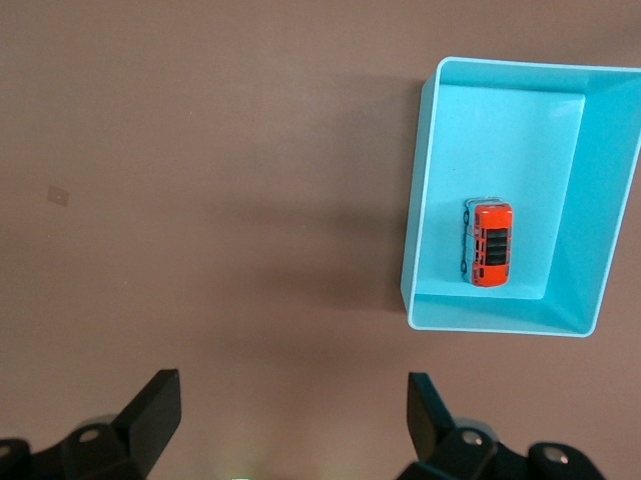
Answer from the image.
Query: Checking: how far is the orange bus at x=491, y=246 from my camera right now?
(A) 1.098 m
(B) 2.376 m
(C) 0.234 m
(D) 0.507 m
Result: D
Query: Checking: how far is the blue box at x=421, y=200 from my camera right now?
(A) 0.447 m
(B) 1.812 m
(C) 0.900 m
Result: A
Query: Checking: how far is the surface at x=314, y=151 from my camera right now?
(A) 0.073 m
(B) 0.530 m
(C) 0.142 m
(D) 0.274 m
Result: B
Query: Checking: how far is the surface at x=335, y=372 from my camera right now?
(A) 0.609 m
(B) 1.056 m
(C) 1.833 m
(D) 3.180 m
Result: A
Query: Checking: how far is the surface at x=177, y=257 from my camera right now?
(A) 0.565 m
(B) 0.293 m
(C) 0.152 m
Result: A
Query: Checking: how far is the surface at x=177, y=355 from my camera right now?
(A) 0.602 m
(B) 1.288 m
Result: A
